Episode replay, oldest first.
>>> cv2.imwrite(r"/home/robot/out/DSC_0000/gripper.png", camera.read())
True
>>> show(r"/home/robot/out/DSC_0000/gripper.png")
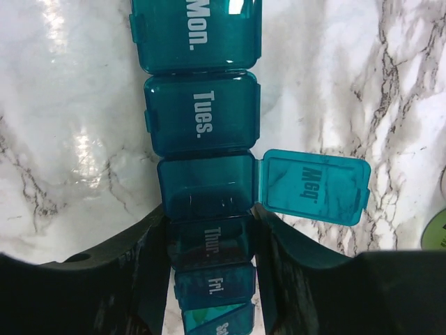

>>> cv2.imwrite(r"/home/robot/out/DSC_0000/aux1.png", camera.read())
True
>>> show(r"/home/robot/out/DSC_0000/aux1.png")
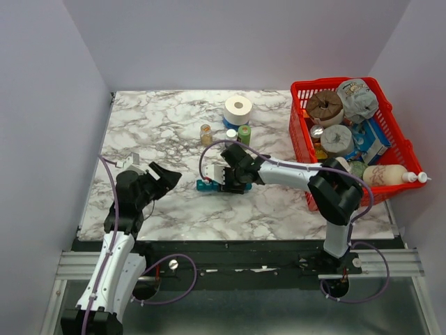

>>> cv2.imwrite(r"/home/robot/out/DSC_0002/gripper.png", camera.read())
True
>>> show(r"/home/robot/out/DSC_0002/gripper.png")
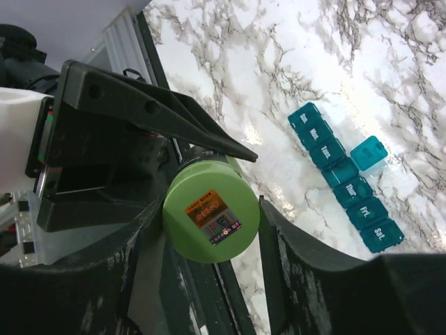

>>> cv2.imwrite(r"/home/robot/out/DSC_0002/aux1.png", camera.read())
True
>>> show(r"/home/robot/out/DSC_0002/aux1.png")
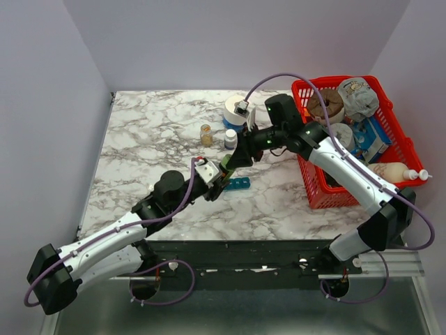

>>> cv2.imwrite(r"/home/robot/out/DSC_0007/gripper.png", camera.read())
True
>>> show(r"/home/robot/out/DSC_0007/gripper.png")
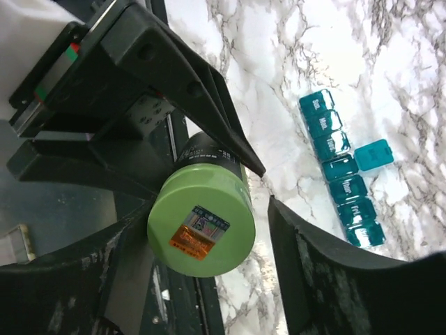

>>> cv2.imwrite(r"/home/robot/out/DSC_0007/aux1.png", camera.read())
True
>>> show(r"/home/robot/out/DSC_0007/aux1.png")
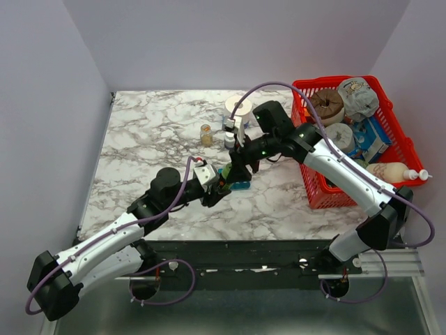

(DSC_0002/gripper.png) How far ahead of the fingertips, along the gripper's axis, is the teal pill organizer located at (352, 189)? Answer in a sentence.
The along-axis distance from the fingertips to the teal pill organizer located at (352, 189) works out to 11.0 centimetres.
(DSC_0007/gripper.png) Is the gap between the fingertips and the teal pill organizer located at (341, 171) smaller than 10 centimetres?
no
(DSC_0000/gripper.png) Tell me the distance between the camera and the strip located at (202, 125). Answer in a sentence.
The depth of the strip located at (202, 125) is 9.8 centimetres.
